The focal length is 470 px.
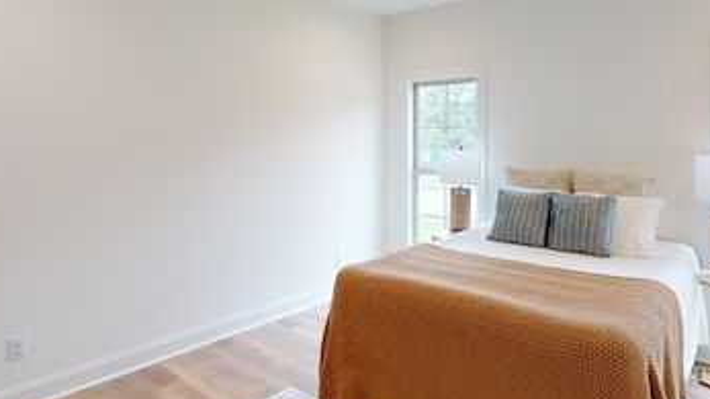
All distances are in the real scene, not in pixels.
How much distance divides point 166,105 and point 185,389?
1.74 meters

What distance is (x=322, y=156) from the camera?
13.8ft

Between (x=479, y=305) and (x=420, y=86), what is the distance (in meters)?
2.98

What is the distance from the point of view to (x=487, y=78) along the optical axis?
13.0ft

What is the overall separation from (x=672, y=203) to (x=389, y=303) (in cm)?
218

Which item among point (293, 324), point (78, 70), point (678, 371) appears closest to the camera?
point (678, 371)

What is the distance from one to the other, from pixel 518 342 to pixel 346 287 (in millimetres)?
906

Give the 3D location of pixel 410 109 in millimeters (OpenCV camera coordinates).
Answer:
(550, -920, 4599)

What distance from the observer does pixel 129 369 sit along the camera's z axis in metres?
3.12

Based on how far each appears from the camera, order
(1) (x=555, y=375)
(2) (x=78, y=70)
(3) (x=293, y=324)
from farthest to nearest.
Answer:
(3) (x=293, y=324), (2) (x=78, y=70), (1) (x=555, y=375)

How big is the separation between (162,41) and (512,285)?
2584 millimetres

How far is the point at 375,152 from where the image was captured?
4.75 meters

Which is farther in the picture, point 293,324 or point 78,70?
point 293,324

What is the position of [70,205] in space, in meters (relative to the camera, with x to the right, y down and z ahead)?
(-1.63, 0.01, 2.77)

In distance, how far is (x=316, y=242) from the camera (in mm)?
4244

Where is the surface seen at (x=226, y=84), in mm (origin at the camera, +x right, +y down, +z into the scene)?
(-951, -864, 3415)

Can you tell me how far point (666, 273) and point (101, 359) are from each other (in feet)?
10.6

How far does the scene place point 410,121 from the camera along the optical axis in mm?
4612

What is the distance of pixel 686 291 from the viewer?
2.57 m

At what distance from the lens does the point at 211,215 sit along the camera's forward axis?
11.4 ft

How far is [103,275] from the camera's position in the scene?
295 centimetres

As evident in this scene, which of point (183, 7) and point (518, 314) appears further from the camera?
point (183, 7)

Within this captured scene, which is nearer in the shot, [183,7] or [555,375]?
[555,375]
